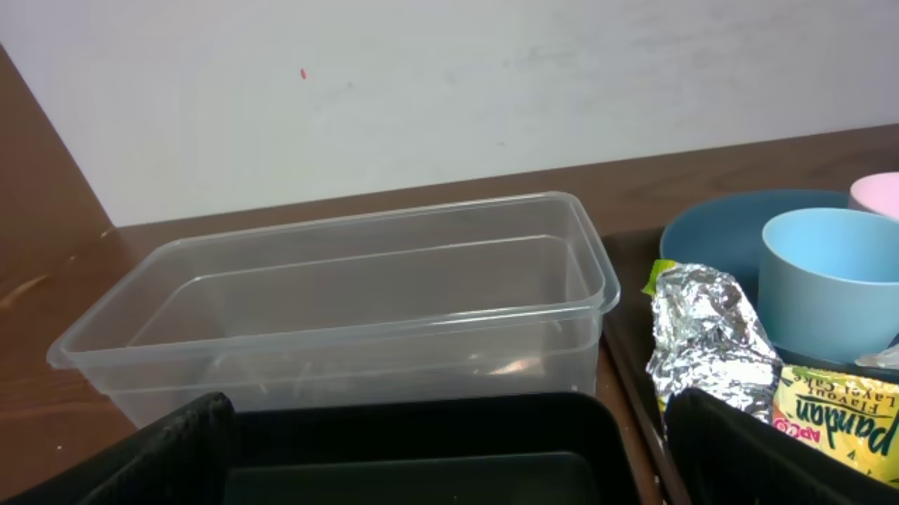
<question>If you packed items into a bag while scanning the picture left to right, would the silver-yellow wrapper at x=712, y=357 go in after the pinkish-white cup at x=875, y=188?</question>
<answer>No</answer>
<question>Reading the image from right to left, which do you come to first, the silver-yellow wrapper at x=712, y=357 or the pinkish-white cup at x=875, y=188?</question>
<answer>The pinkish-white cup</answer>
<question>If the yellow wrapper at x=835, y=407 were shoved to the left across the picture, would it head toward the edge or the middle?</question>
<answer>The middle</answer>
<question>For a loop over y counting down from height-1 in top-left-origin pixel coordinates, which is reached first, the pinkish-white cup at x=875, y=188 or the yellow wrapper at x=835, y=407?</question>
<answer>The yellow wrapper</answer>
